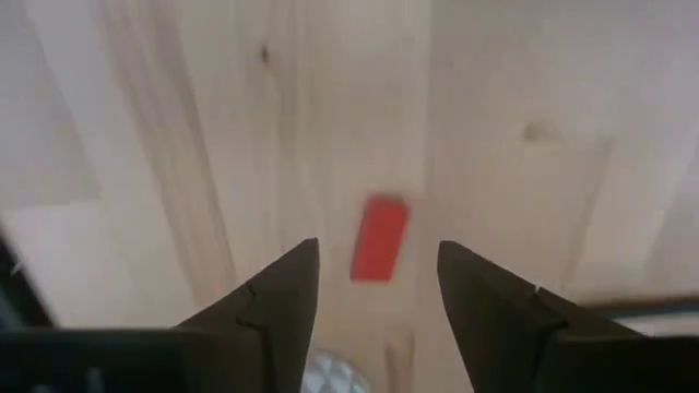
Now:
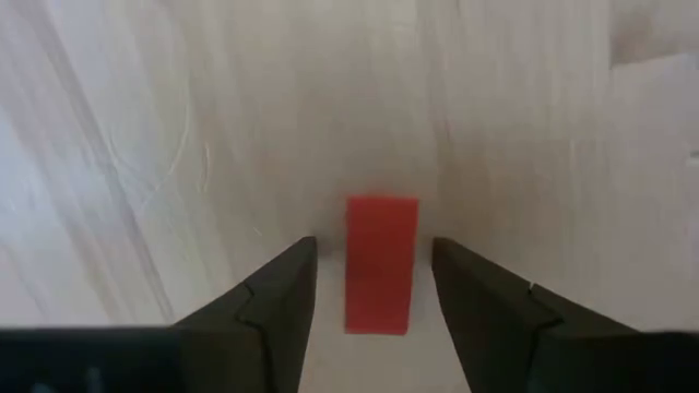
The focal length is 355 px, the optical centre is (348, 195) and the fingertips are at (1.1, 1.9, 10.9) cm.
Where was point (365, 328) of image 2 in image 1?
[363, 278]
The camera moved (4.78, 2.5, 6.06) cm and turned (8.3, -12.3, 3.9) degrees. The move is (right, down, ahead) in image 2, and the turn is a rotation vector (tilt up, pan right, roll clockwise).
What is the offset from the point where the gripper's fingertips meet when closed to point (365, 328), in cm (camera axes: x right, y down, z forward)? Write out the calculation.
In image 1: (363, 278)
Lens distortion: small
Without the rotation = (363, 278) rotated by (-8.3, 12.3, -3.9) degrees = (452, 335)
Disparity in x = 452 - 365 = 87 px
Pixels from centre = 452 - 348 = 104 px
Depth = (focal length × move right - pixels from centre × move ahead) / disparity = (355 × 4.78 - 104 × 6.06) / 87 = (1696.9 - 630.24) / 87 = 1066.66 / 87 = 12.3 cm
Right of the camera = (x - centre x) × depth / focal length = (365 - 348) × 12.3 / 355 = 0.6 cm
Down from the camera = (y - centre y) × depth / focal length = (328 - 195) × 12.3 / 355 = 4.6 cm
Offset = (right, down, depth) - fingertips = (0.6, 4.6, 12.3) - (1.1, 1.9, 10.9) = (-0.5, 2.7, 1.4) cm
Between the fingers? no
